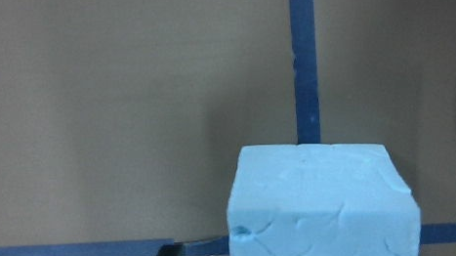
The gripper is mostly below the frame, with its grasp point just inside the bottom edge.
How close are the fingertips to the block, distance-wise, in cm? Roughly is fine.
3 cm

